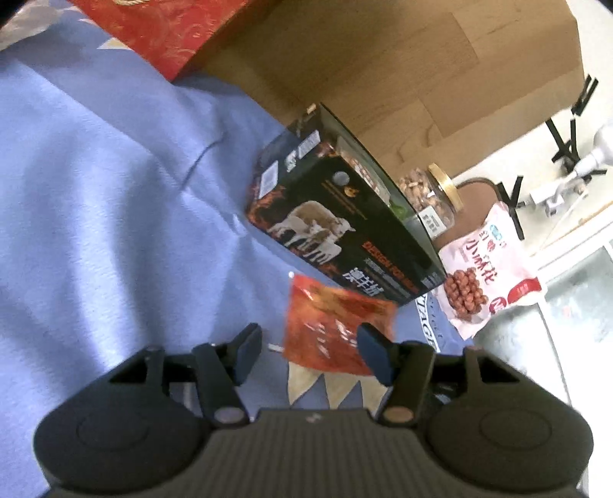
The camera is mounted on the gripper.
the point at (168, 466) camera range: 0.040 m
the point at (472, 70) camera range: 0.299 m
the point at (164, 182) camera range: 0.153 m
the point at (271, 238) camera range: 0.221 m
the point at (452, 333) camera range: 0.513 m
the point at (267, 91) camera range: 0.341 m
